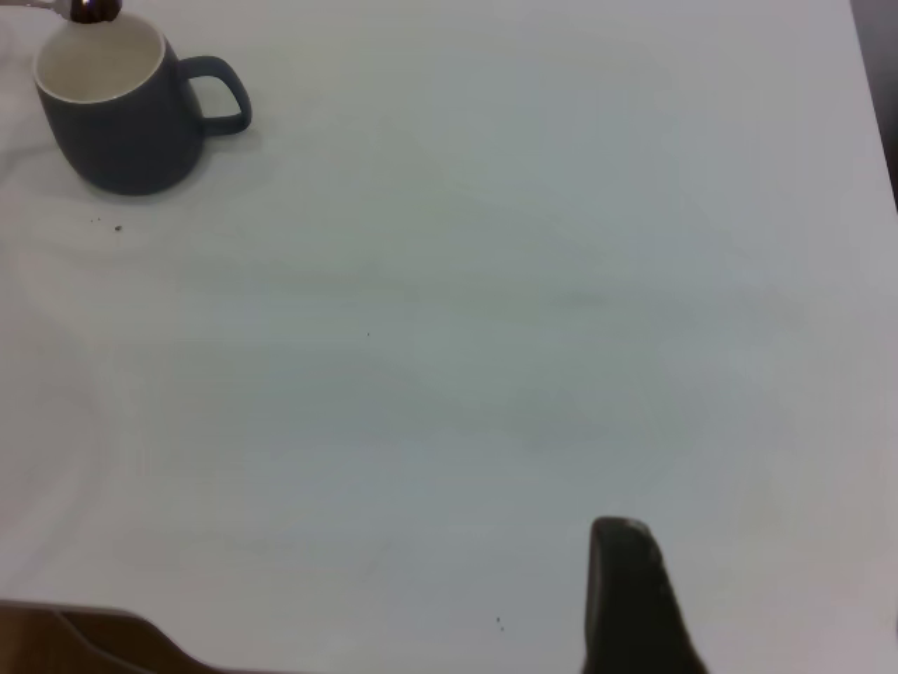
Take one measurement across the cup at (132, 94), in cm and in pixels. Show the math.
Actual size ≈ 9.6 cm
Opposite edges: (62, 151), (177, 59)
Size in pixels = √((177 − 62)² + (151 − 59)²) = 147 px
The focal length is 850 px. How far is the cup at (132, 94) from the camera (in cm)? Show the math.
Distance from the camera = focal length × actual size ÷ size in pixels = 850 × 9.6 ÷ 147 = 55.5 cm
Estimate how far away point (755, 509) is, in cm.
46.7
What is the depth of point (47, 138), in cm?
59.4
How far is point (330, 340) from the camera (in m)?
0.519
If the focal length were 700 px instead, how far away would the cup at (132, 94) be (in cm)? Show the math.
Distance from the camera = focal length × actual size ÷ size in pixels = 700 × 9.6 ÷ 147 = 45.7 cm
